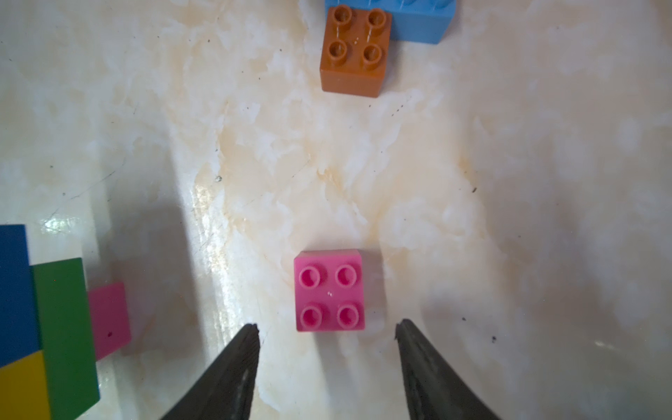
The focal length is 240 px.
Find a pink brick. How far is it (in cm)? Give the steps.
Position in the image: (329, 291)
Endpoints: (294, 292), (363, 289)
Size in pixels = sqrt((363 - 294)^2 + (292 - 289)^2) = 69 px
Actual size ≈ 3.2 cm
Distance from the camera = focal length * actual size / size in pixels = 240 * 3.2 / 69 = 11.1 cm
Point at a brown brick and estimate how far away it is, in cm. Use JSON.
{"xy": [356, 51], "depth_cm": 11.6}
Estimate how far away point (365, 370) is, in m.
0.13
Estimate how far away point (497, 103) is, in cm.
13.1
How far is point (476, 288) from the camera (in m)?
0.13
